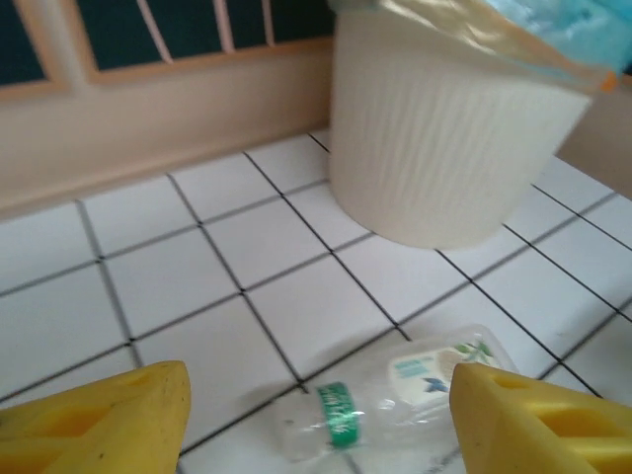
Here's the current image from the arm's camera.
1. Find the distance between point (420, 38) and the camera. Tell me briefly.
Point (420, 38) is at a depth of 25.1 cm.
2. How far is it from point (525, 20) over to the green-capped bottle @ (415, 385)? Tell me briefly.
The vector from point (525, 20) to the green-capped bottle @ (415, 385) has a length of 23.1 cm.
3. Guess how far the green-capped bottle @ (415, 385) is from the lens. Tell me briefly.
The z-distance from the camera to the green-capped bottle @ (415, 385) is 24.8 cm.
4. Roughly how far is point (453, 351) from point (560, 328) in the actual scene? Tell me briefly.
The estimated distance from point (560, 328) to point (453, 351) is 15.8 cm.
